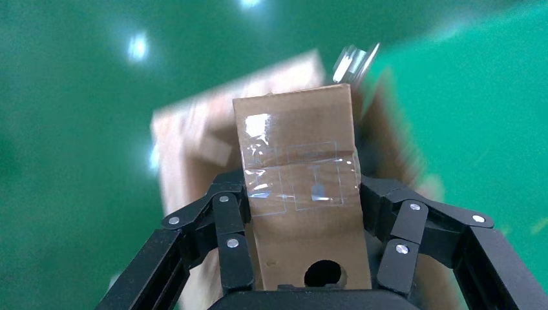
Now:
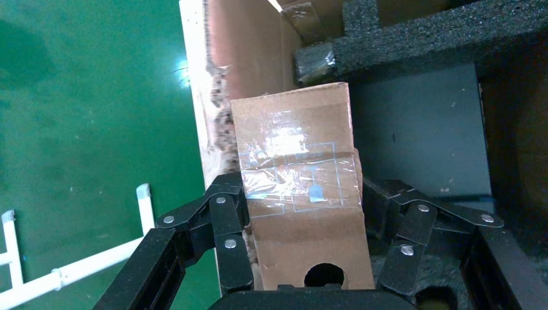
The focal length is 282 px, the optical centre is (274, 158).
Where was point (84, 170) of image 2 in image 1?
[66, 277]
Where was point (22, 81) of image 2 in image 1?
[15, 209]
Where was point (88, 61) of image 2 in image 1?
[75, 190]
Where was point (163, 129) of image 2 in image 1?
[133, 238]
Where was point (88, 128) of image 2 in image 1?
[72, 242]
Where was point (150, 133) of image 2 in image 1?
[123, 242]
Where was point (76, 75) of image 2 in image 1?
[64, 202]
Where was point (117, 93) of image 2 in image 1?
[98, 213]
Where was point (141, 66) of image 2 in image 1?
[117, 192]
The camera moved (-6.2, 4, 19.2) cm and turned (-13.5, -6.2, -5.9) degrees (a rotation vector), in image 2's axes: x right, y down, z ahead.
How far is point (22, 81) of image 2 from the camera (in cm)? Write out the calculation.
Match in image 1: (15, 209)
Lens distortion: small
Without the rotation = (15, 209) rotated by (13.5, 6.2, 5.9) degrees = (67, 118)
Disparity in x = 67 - 22 = 45 px
Pixels from centre = 67 - 274 = -207 px
Depth = (focal length * move right - pixels from centre * move ahead) / disparity = (282 * (-6.2) - (-207) * 19.2) / 45 = (-1748.4 - (-3974.4)) / 45 = 2226 / 45 = 49.5 cm
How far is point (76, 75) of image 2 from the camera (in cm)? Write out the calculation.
Match in image 1: (64, 202)
Lens distortion: small
Without the rotation = (64, 202) rotated by (13.5, 6.2, 5.9) degrees = (108, 116)
Disparity in y = 116 - 75 = 41 px
Pixels from centre = 116 - 158 = -42 px
Depth = (focal length * move down - pixels from centre * move ahead) / disparity = (282 * 4 - (-42) * 19.2) / 41 = (1128 - (-806.4)) / 41 = 1934.4 / 41 = 47.2 cm
